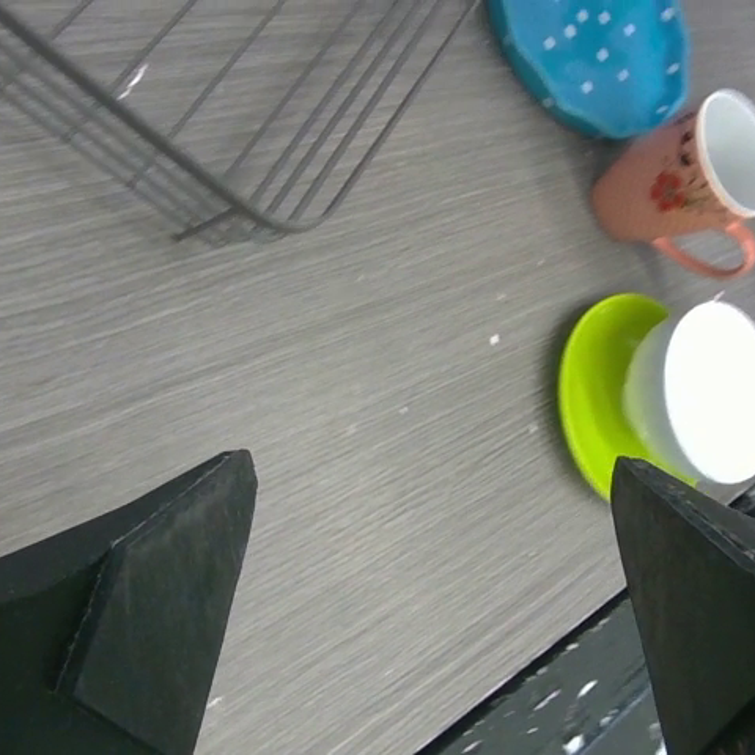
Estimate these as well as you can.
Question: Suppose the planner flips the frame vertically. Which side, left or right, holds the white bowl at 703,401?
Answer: right

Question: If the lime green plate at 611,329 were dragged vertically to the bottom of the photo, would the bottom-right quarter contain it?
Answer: yes

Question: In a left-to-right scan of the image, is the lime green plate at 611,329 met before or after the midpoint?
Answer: after

